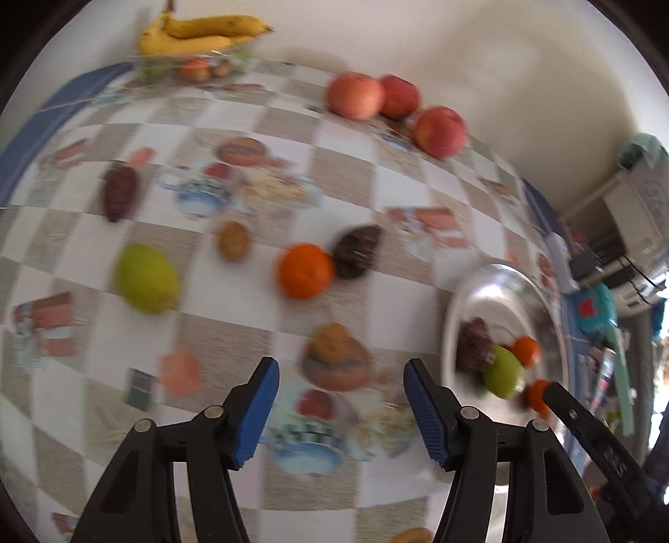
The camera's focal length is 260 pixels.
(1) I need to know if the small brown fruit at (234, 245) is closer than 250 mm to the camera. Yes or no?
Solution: yes
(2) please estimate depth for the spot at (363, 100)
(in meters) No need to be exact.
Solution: Maybe 0.25 m.
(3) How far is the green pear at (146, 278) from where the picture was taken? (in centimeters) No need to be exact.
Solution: About 11 cm.
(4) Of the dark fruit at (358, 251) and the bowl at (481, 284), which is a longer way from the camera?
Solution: the bowl
